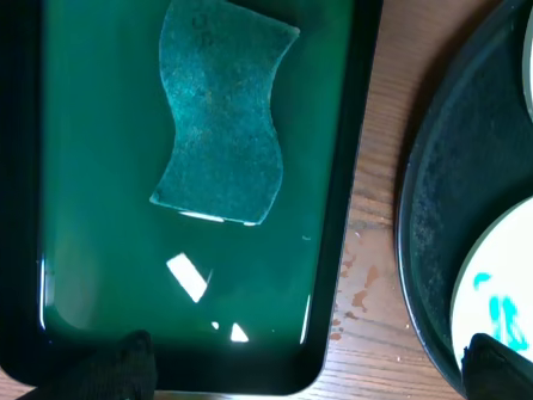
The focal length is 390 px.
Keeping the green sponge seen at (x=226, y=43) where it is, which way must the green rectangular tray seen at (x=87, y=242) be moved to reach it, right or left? right
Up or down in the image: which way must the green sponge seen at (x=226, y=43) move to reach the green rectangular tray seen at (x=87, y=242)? down
